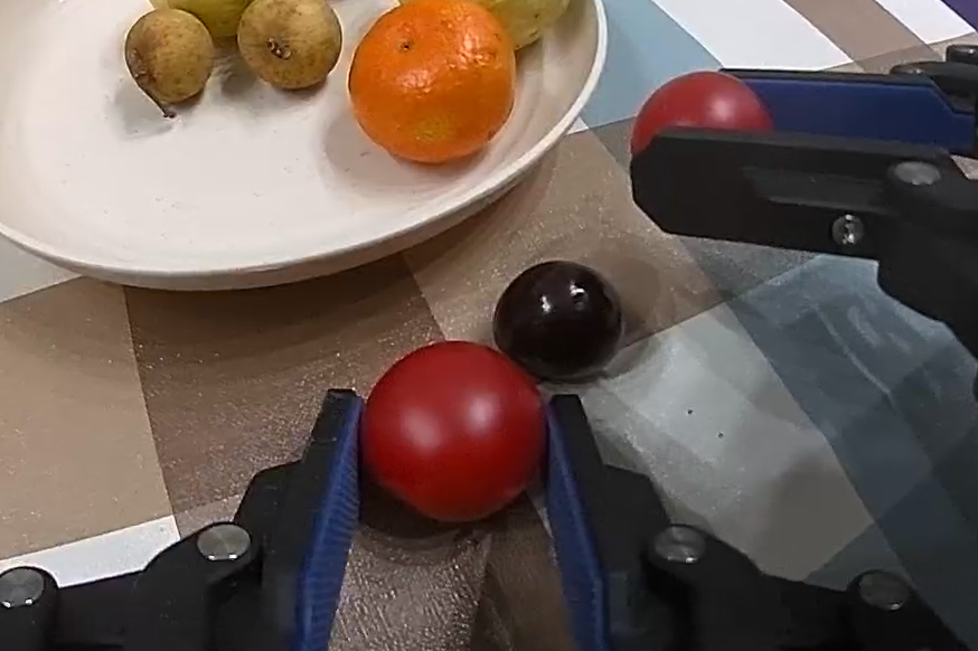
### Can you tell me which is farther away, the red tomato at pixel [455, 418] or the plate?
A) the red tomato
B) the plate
B

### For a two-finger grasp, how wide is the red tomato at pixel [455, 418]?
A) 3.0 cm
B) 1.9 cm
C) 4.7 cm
A

